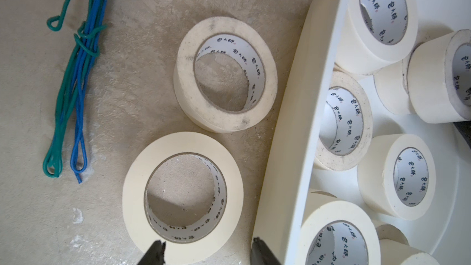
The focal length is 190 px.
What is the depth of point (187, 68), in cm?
18.0
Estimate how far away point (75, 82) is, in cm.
17.3
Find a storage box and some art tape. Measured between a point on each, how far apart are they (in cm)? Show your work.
Storage box: at (298, 144), depth ≈ 16.6 cm
Art tape: at (372, 178), depth ≈ 26.5 cm
Offset in the image plane ≈ 15.9 cm
Depth offset = 26.5 − 16.6 = 9.9 cm
Distance = √(offset in the image plane² + depth offset²) = √(15.9² + 9.9²) = 18.7 cm
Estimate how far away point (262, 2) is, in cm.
25.1
